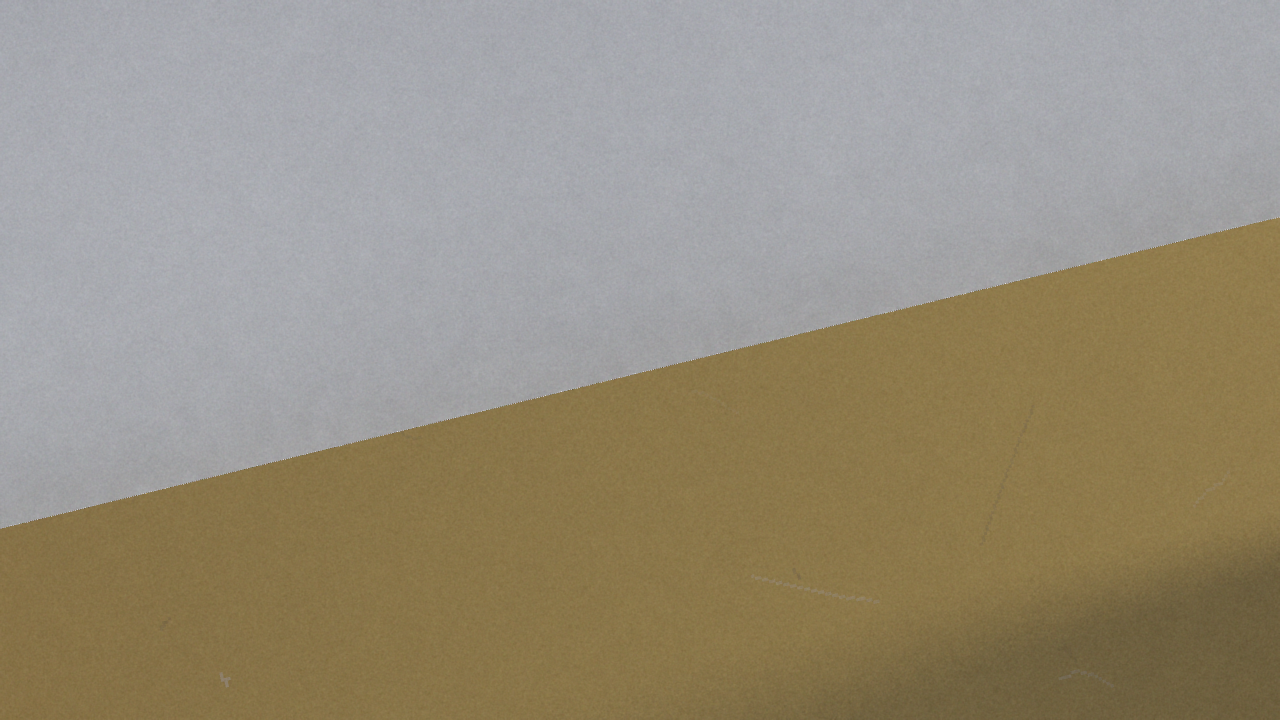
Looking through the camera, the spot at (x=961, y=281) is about 50.0 cm away.
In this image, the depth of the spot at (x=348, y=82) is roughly 49.0 cm.
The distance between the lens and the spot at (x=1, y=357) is 51.0 cm.
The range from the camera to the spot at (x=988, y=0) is 47.2 cm.
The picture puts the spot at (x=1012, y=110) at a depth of 47.6 cm.
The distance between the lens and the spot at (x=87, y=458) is 52.2 cm.
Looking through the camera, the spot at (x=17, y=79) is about 50.3 cm away.
